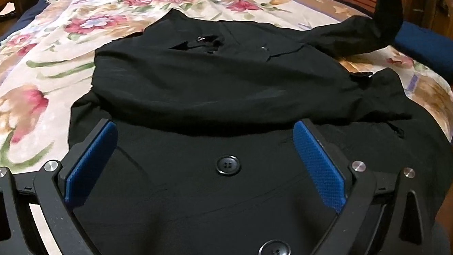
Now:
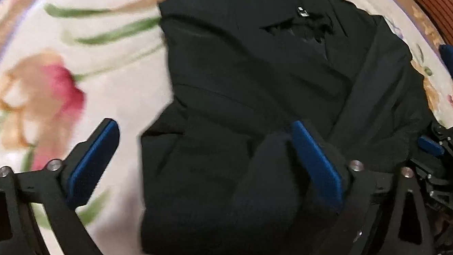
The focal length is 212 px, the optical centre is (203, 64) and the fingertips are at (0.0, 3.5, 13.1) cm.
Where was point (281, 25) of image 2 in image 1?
[177, 48]
